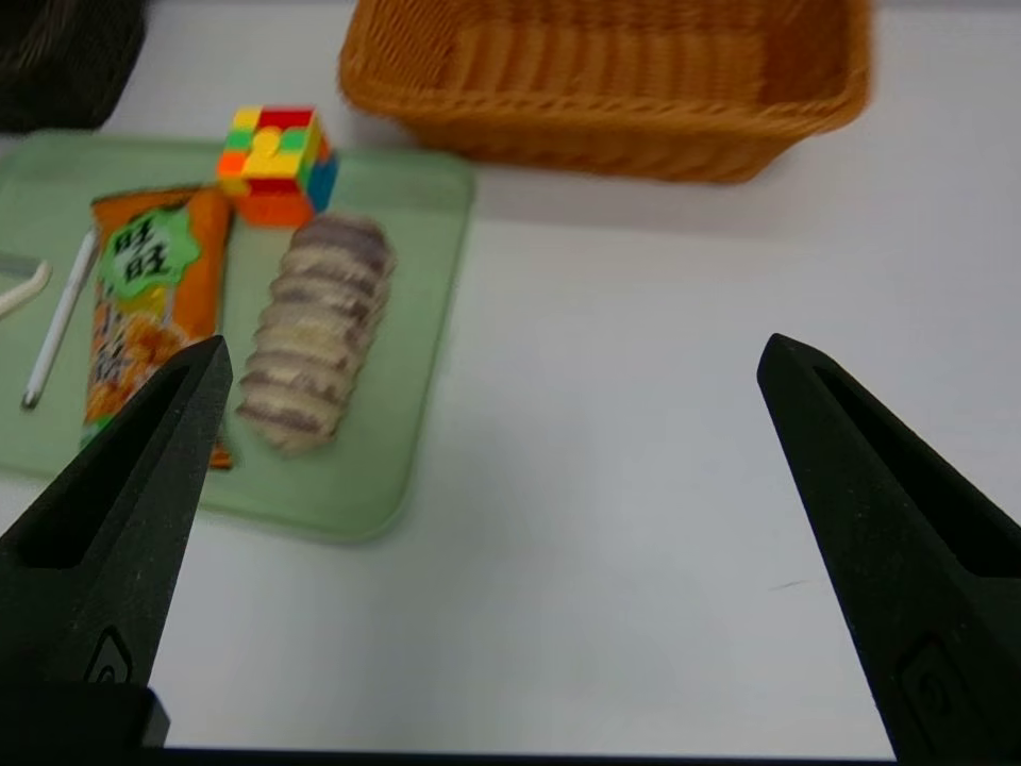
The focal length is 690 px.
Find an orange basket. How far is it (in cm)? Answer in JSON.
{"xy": [760, 81], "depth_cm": 45.3}
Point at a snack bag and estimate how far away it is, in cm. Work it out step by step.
Location: (165, 225)
Endpoints: (94, 312), (218, 318)
Span in the image = √((218 − 94)² + (318 − 312)²) = 124 px
Physical span ≈ 7.2 cm
Depth = focal length × physical span ÷ span in the image = 690 × 7.2 ÷ 124 = 40.1 cm
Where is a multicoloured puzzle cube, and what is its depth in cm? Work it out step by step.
Location: (279, 161)
Endpoints: (275, 225), (279, 107)
Span in the image = √((279 − 275)² + (225 − 107)²) = 118 px
Physical span ≈ 7.4 cm
Depth = focal length × physical span ÷ span in the image = 690 × 7.4 ÷ 118 = 43.3 cm
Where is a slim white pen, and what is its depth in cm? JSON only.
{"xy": [51, 344], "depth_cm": 45.8}
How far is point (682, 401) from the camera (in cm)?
38.3
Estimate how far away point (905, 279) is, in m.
0.392
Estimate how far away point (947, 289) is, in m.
0.385
